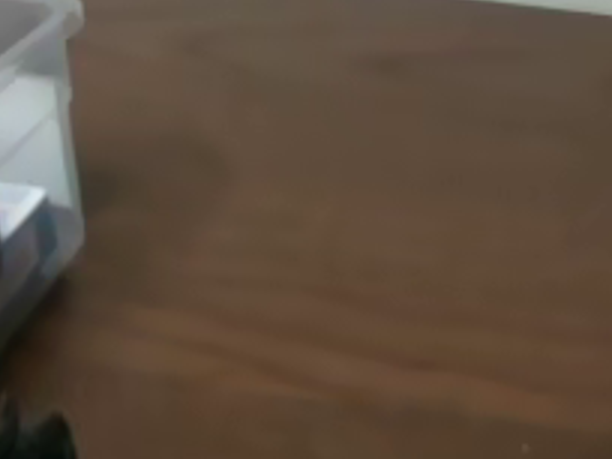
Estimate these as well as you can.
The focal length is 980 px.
how far away is the surface at 4,67 from the camera in this shot
Report lengths in cm. Answer: That's 34.6 centimetres.
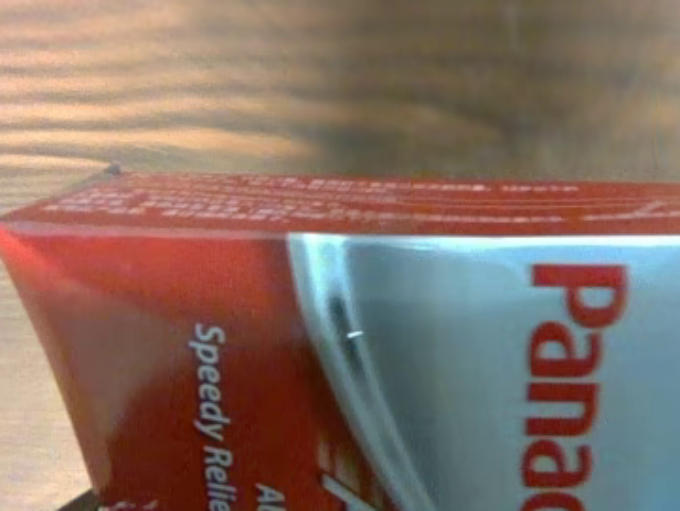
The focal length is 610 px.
how far away is the surface at 91,419 from the camera in this shot
Report lengths in cm. Answer: That's 6.6 centimetres.
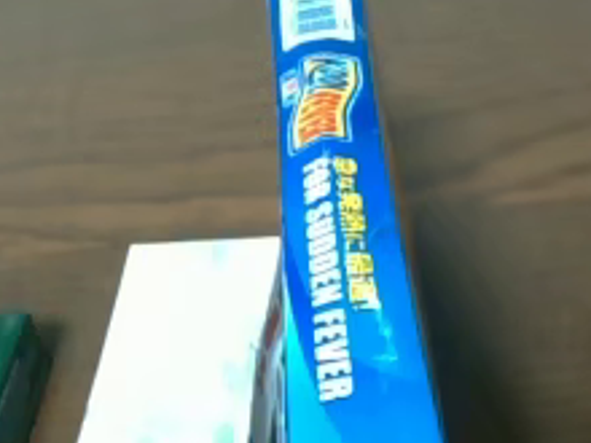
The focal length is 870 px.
how far away is the surface at 329,186 from the camera in this shot
Report lengths in cm. Answer: That's 17.2 centimetres.
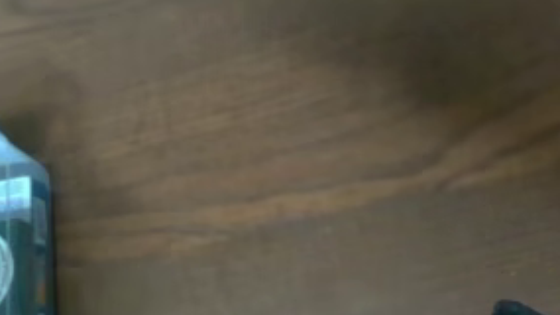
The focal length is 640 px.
how far away is the surface at 154,288 from the camera in this shot
Report lengths in cm. Answer: That's 42.5 centimetres.
